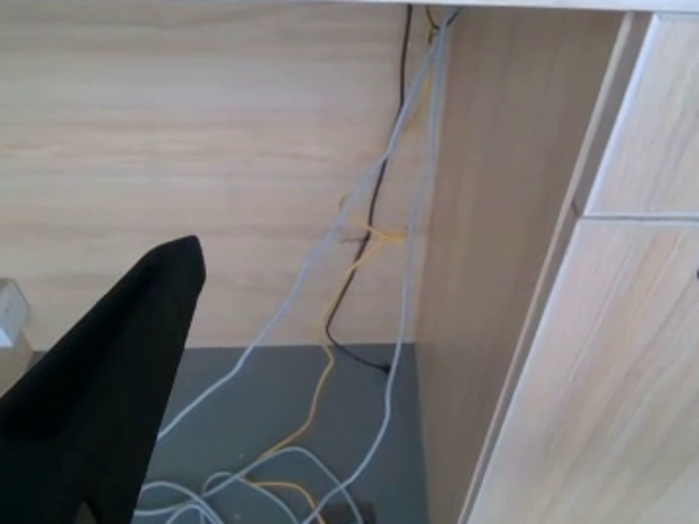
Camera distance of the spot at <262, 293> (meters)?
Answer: 1.201
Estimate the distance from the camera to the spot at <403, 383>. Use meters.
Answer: 1.243
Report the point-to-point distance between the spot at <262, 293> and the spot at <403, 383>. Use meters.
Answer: 0.313
